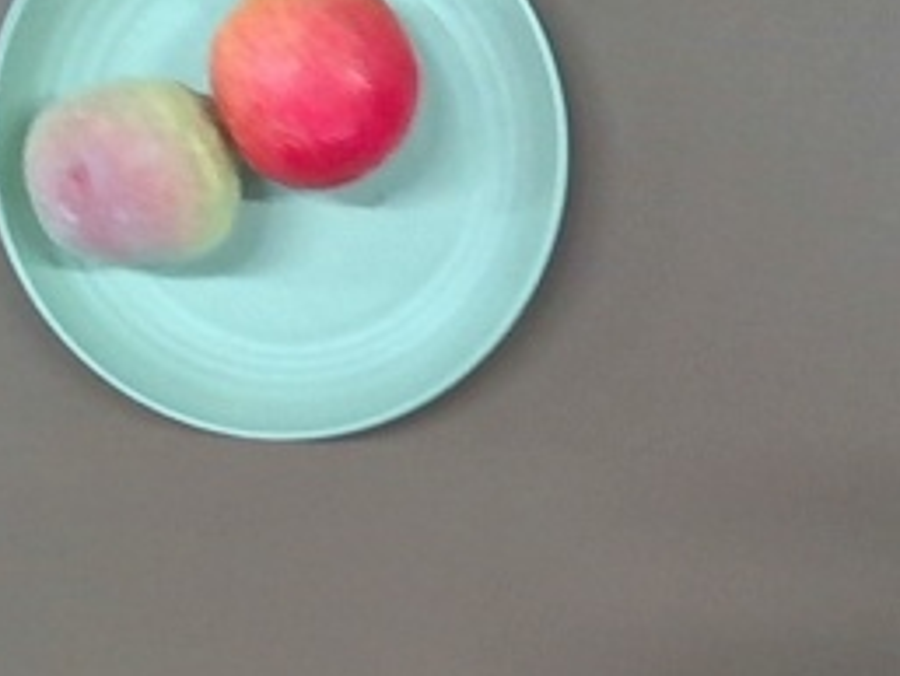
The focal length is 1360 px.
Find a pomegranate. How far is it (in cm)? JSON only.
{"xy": [309, 64], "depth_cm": 47.3}
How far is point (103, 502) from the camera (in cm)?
58.1
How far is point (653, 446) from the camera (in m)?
0.568
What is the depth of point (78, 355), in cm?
55.9
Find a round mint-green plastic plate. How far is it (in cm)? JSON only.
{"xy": [351, 299], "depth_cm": 55.5}
